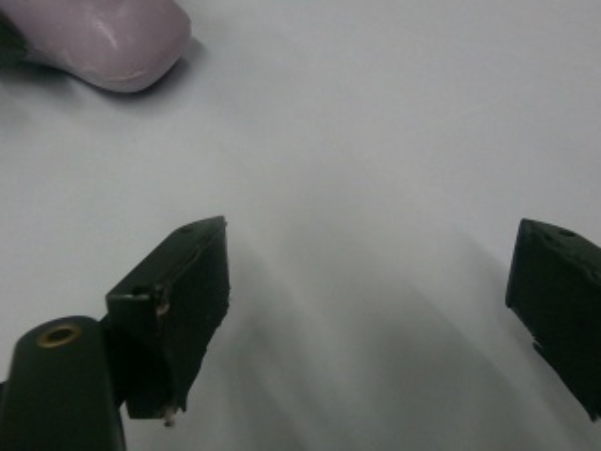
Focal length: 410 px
d(the surface at x=139, y=286, the surface at x=417, y=117) (cm): 13.9
distance from the surface at x=139, y=149 to the surface at x=299, y=361 (cm): 9.4
depth reading for the surface at x=119, y=123 (cm): 15.7
the surface at x=139, y=286 depth (from camera) (cm): 6.5
